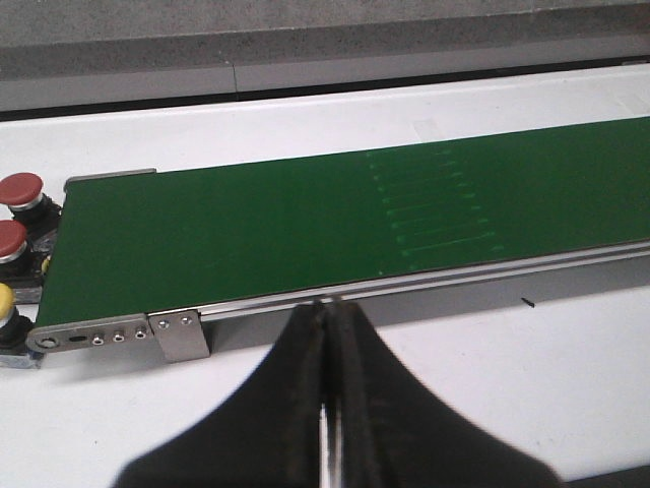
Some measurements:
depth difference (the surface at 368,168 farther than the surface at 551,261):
6.3 centimeters
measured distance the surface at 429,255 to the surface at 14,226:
32.8 centimeters
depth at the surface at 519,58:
67.1 centimeters
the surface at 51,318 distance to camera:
34.8 centimeters
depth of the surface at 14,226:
39.9 centimeters
